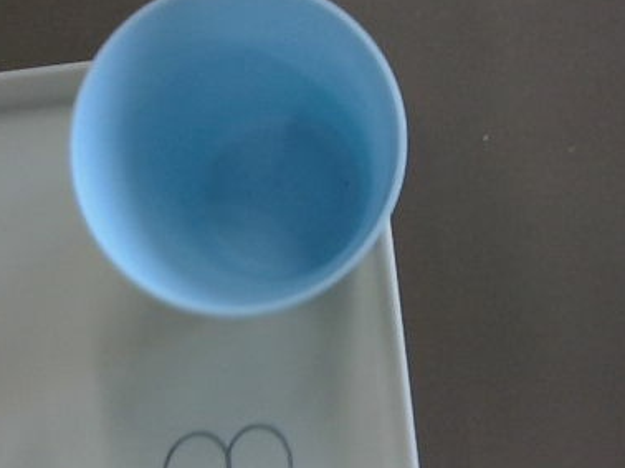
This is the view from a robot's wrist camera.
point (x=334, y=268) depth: 7 in
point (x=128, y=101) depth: 7 in
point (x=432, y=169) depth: 10 in
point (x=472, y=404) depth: 10 in
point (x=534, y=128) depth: 10 in
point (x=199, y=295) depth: 7 in
